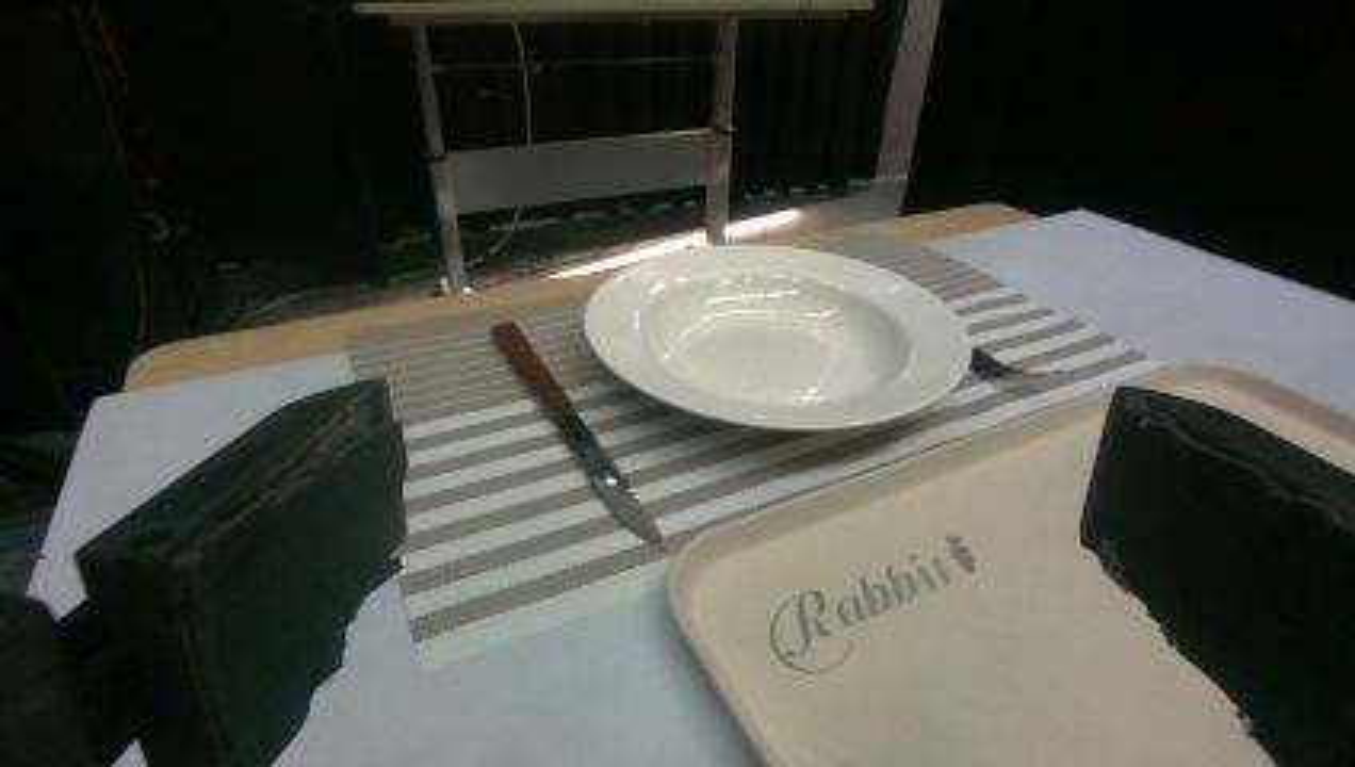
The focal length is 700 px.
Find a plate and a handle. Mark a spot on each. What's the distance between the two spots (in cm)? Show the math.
Plate: pixel (774, 337), depth ~ 43.3 cm
Handle: pixel (516, 346), depth ~ 40.9 cm
Difference across the image ~ 15.6 cm
Depth difference = 43.3 - 40.9 = 2.4 cm
Distance = sqrt(difference across the image**2 + depth difference**2) = sqrt(15.6**2 + 2.4**2) = 15.8 cm
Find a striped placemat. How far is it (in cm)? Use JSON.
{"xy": [519, 554], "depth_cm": 28.6}
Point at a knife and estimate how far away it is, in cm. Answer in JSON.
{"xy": [608, 484], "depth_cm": 32.1}
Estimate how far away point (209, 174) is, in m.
1.659
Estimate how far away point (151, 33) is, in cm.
149.5
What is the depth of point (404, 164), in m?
2.046
